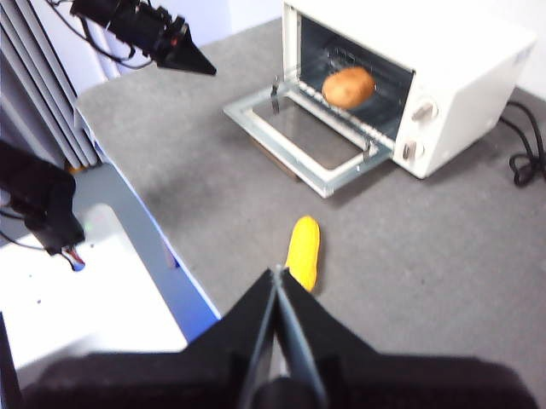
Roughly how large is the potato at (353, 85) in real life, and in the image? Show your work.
Actual size ~ 8.2 cm
Edges: (326, 99), (371, 76)
Size in pixels = sqrt((371 - 326)**2 + (99 - 76)**2) = 51 px
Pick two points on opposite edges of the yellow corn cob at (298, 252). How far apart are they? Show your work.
Actual size ~ 4.1 cm
Edges: (288, 251), (317, 254)
Size in pixels = sqrt((317 - 288)**2 + (254 - 251)**2) = 29 px
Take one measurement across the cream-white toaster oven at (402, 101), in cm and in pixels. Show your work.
Actual size ~ 39.4 cm
Edges: (282, 35), (474, 141)
Size in pixels = sqrt((474 - 282)**2 + (141 - 35)**2) = 219 px
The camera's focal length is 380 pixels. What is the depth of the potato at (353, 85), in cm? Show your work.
Depth = focal length * actual size / size in pixels = 380 * 8.2 / 51 = 61.1 cm
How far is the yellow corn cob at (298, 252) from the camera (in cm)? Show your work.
Depth = focal length * actual size / size in pixels = 380 * 4.1 / 29 = 53.7 cm
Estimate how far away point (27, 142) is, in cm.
149.9
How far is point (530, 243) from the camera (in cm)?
58.1
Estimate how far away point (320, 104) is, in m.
0.742
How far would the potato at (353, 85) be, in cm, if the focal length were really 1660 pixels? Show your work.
Depth = focal length * actual size / size in pixels = 1660 * 8.2 / 51 = 266.9 cm
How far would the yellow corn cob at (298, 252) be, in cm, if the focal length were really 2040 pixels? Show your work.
Depth = focal length * actual size / size in pixels = 2040 * 4.1 / 29 = 288.4 cm
